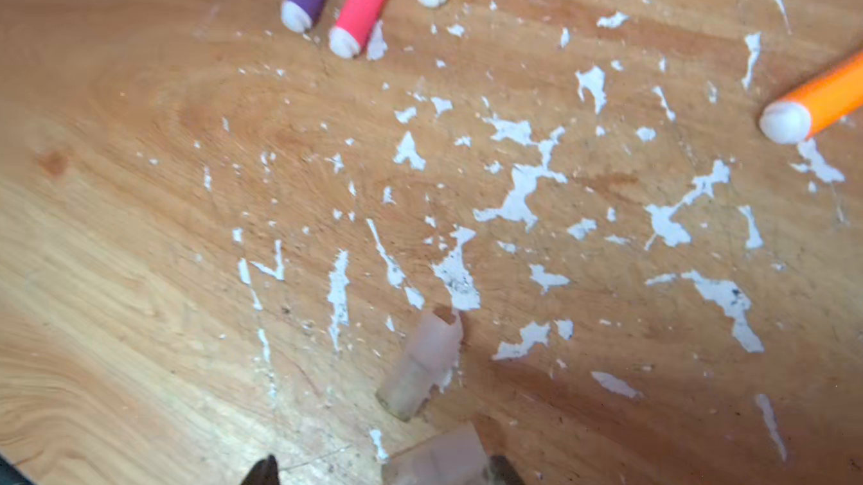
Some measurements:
**Which edge of the image, left or right, is the gripper closer to than the orange pen @ (855, 72) is?**
Left

**Should someone behind the camera, looking the same way, grab the orange pen @ (855, 72) with their left or right hand to avoid reaching across their body?**
Right

